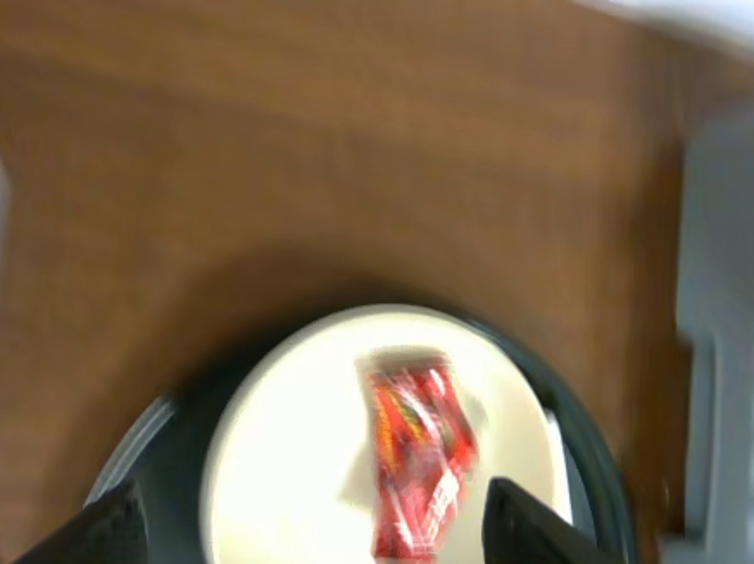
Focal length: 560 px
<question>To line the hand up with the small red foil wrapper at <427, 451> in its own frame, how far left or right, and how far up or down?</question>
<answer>Move the gripper 0.062 metres right and 0.142 metres down.</answer>
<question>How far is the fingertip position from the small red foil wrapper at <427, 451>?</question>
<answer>0.241 metres away.</answer>
